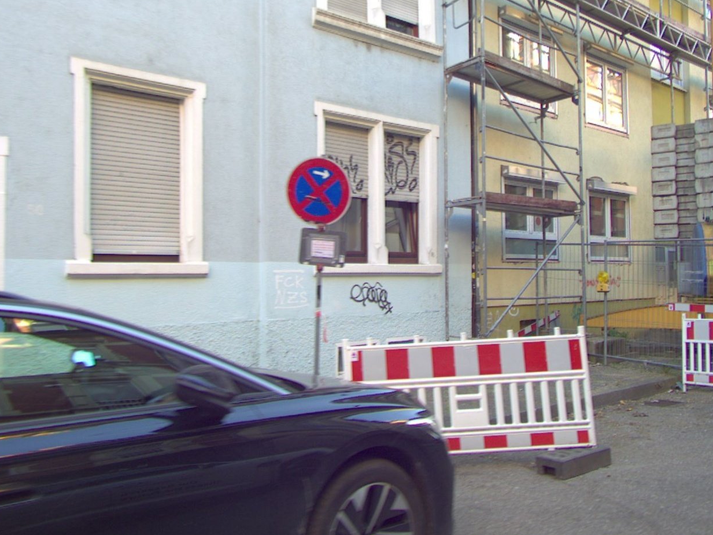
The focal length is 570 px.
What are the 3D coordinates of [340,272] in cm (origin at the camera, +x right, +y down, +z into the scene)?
(-22, 6, 793)

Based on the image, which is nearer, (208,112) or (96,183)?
(96,183)

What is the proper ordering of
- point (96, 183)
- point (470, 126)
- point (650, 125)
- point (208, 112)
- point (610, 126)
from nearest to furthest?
point (96, 183) → point (208, 112) → point (470, 126) → point (650, 125) → point (610, 126)

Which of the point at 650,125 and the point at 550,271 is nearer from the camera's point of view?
the point at 550,271

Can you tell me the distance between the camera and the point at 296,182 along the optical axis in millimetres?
4997

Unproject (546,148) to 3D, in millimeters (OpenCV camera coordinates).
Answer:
(3675, -2233, 11218)

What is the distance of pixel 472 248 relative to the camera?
31.6ft

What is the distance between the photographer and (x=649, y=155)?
39.5ft

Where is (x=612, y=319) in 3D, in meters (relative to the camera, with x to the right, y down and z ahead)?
(4.61, 0.90, 10.55)

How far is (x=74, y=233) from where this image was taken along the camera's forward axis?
589 centimetres

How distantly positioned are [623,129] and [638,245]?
8.37 ft

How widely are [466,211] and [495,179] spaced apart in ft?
4.02

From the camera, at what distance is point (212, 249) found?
690 cm

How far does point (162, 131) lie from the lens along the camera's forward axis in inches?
264

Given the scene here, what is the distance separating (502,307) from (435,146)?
3.19 metres

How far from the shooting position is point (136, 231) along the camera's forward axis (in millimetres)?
6478

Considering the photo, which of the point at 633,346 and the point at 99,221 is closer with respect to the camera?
the point at 99,221

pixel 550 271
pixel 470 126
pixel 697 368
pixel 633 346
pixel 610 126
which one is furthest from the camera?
pixel 610 126

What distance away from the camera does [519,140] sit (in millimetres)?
10695

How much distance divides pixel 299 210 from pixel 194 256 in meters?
2.32

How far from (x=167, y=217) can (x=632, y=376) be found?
6.67 meters

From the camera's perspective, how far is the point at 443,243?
29.4 ft

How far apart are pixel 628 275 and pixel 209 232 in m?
10.1
